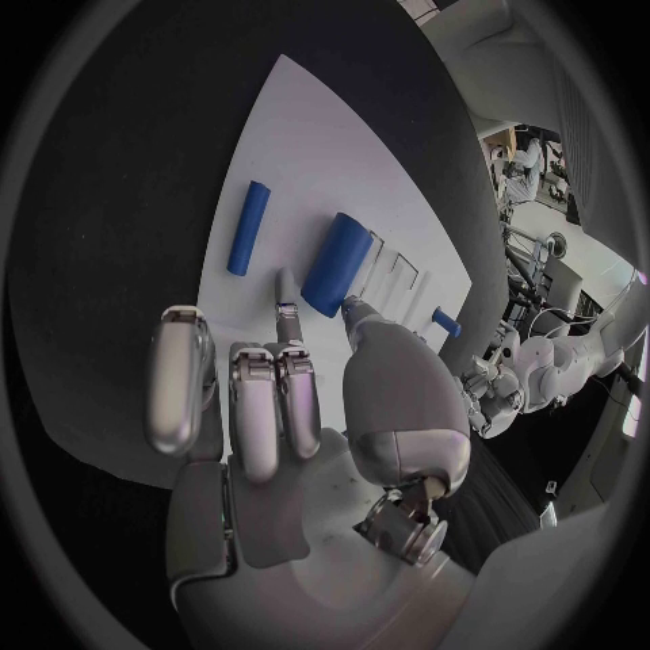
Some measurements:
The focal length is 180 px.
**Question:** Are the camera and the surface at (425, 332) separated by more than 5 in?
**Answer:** yes

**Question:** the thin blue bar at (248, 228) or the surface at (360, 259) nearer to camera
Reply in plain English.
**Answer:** Of the thin blue bar at (248, 228) and the surface at (360, 259), the shallower in depth is the thin blue bar at (248, 228).

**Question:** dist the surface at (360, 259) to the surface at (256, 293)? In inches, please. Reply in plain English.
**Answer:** From the surface at (360, 259) to the surface at (256, 293) it is 3.2 in.

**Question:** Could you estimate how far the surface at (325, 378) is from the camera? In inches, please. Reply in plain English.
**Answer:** The surface at (325, 378) is at a depth of 8.1 in.

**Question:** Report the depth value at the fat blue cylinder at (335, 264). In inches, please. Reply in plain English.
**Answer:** The distance from the camera to the fat blue cylinder at (335, 264) comes out to 4.9 in.

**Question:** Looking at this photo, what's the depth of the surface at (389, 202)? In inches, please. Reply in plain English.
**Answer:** From the viewpoint of this photo, the surface at (389, 202) is 5.9 in away.

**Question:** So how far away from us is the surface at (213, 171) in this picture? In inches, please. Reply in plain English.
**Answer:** Looking through the camera, the surface at (213, 171) is about 3.7 in away.

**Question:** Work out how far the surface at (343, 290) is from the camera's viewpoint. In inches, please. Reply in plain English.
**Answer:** In this image, the depth of the surface at (343, 290) is roughly 5.2 in.

